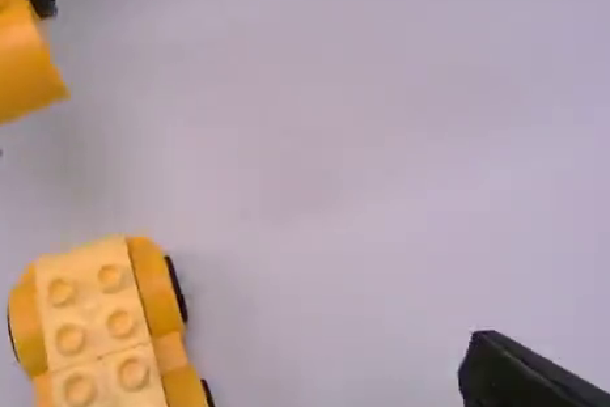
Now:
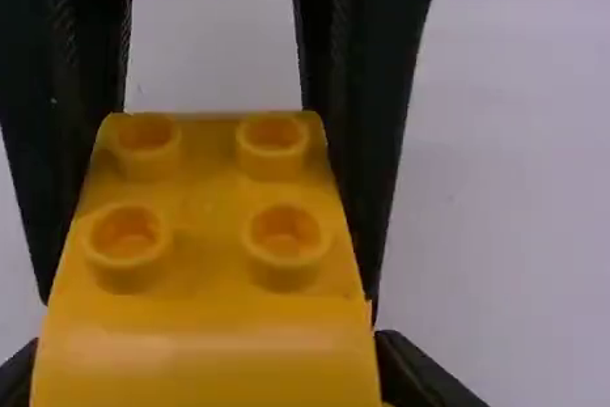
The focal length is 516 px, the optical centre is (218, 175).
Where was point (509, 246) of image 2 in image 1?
[281, 248]
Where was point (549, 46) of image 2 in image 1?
[309, 54]
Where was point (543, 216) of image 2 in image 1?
[300, 219]
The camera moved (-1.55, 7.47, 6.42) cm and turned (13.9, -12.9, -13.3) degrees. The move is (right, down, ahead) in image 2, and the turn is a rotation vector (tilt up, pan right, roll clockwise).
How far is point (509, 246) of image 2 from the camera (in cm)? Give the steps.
Same point in image 1: (281, 248)
Lens distortion: small
With the camera's turn undone = (281, 248) rotated by (-13.9, 12.9, 13.3) degrees = (376, 419)
Disparity in y = 419 - 246 = 173 px
Pixels from centre = 419 - 175 = 244 px
Depth = (focal length × move down - pixels from centre × move ahead) / disparity = (516 × 7.47 - 244 × 6.42) / 173 = (3854.52 - 1566.48) / 173 = 2288.04 / 173 = 13.2 cm
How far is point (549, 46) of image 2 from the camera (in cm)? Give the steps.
Same point in image 1: (309, 54)
Lens distortion: small
With the camera's turn undone = (309, 54) rotated by (-13.9, 12.9, 13.3) degrees = (445, 216)
Disparity in y = 216 - 46 = 170 px
Pixels from centre = 216 - 175 = 41 px
Depth = (focal length × move down - pixels from centre × move ahead) / disparity = (516 × 7.47 - 41 × 6.42) / 170 = (3854.52 - 263.22) / 170 = 3591.3 / 170 = 21.1 cm
